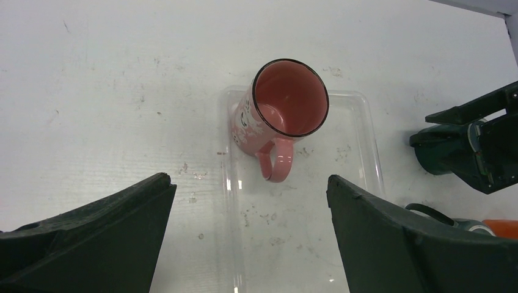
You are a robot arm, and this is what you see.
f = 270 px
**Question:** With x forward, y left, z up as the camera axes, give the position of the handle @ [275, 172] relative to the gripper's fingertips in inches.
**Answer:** (4.7, -0.9, -0.2)

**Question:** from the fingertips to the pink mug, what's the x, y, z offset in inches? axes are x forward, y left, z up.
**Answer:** (8.7, -1.6, 3.0)

